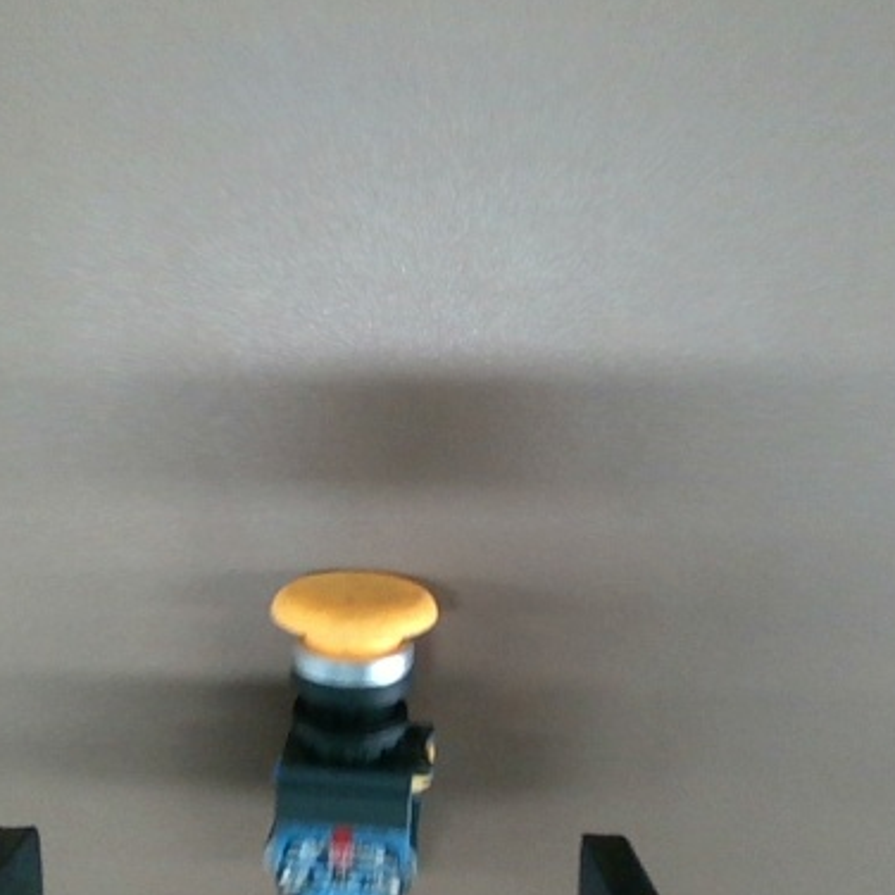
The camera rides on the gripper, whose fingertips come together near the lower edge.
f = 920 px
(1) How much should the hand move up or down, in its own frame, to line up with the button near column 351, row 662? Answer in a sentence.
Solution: The up/down offset of the button near column 351, row 662 from the tool axis, in the gripper's own frame, is 22 millimetres up.
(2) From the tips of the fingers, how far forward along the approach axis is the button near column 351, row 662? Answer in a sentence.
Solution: The axial distance from the jaws to the button near column 351, row 662 is 50 millimetres.
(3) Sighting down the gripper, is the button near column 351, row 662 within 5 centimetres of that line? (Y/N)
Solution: Y
